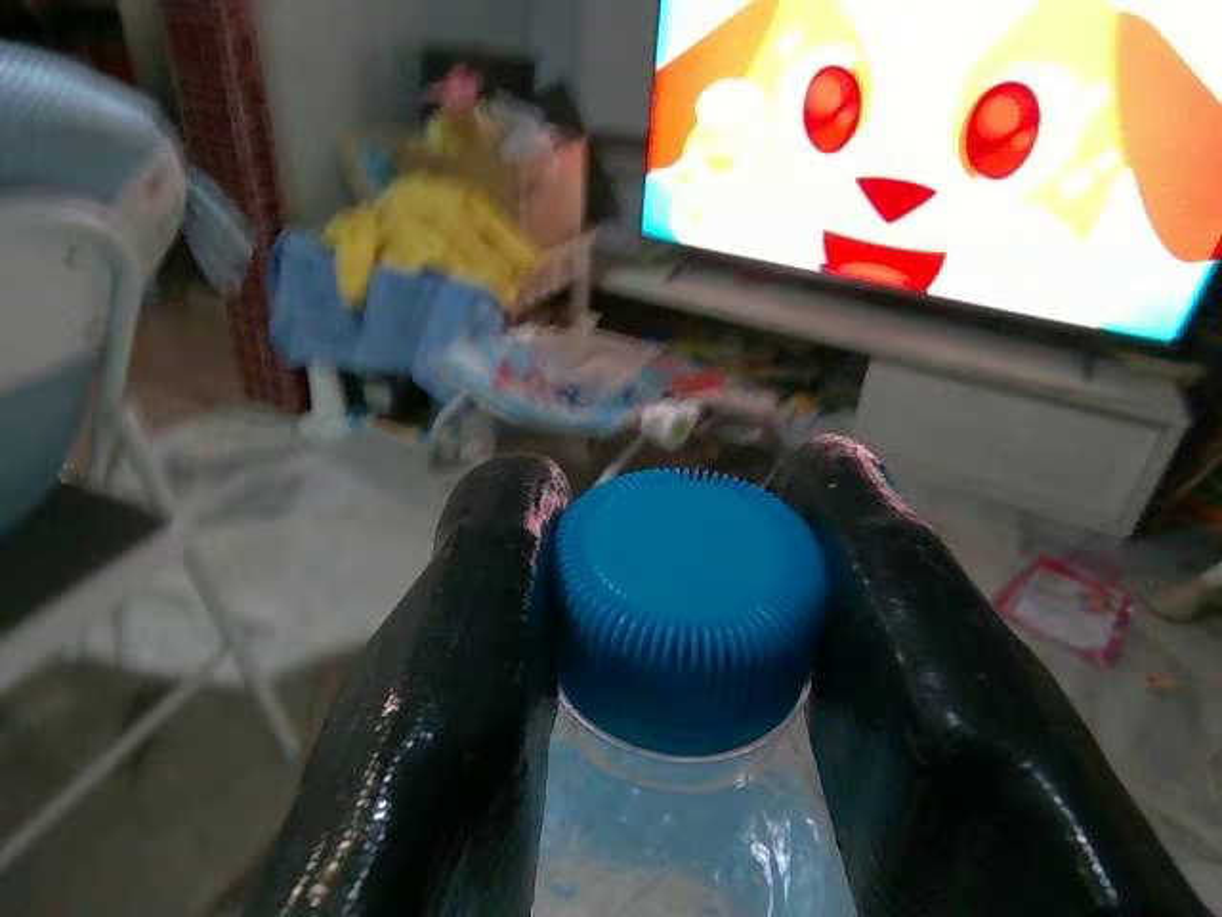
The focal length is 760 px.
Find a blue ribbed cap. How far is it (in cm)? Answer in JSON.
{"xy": [694, 581], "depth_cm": 7.4}
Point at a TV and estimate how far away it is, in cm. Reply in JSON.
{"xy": [1003, 157], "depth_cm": 139.6}
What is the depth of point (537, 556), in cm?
7.4
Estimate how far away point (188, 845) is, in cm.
87.8
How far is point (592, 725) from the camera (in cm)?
7.8
